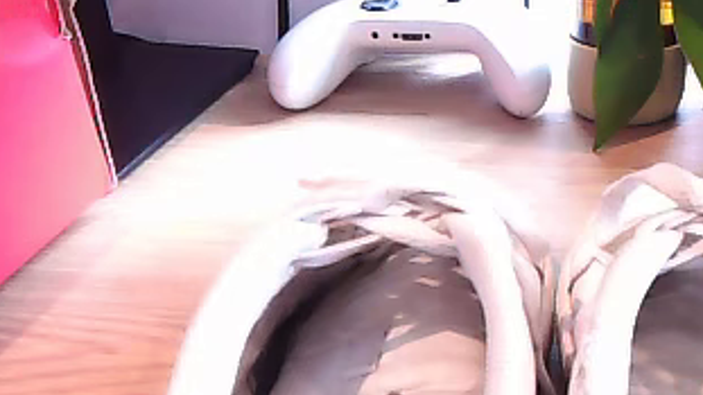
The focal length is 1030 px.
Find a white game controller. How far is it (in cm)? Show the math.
Position in the image: (365, 28)
Endpoints: (281, 42), (541, 50)
Span in the image = sqrt((541 - 281)^2 + (50 - 42)^2) = 260 px
Actual span: about 14.2 cm
Distance from the camera = focal length * actual span / span in the image = 1030 * 14.2 / 260 = 56.3 cm
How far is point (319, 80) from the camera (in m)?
0.56
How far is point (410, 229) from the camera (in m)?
0.26
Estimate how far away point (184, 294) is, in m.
0.41
